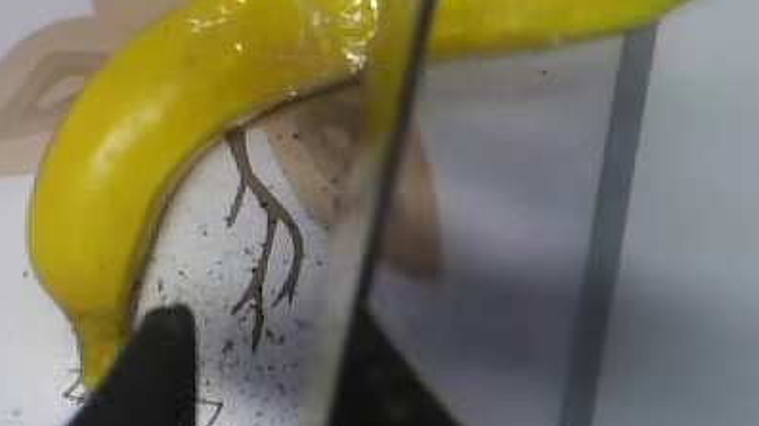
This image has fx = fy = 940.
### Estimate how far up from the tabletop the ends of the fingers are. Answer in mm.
133

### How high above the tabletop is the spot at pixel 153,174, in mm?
33

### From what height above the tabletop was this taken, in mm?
256

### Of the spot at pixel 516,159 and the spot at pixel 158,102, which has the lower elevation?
spot at pixel 516,159

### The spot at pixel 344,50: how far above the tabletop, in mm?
35

